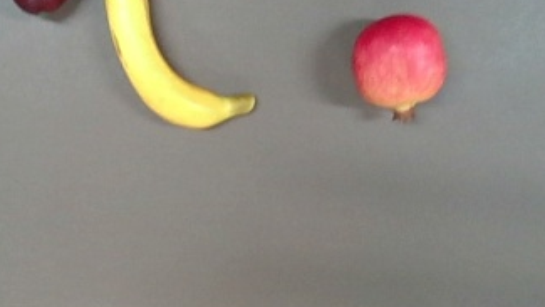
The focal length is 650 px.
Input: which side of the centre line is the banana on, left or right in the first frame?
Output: left
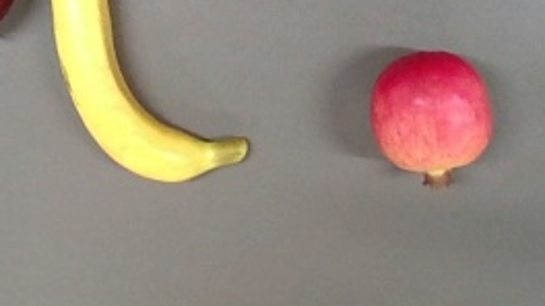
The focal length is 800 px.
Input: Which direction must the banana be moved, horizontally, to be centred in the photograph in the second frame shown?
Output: right
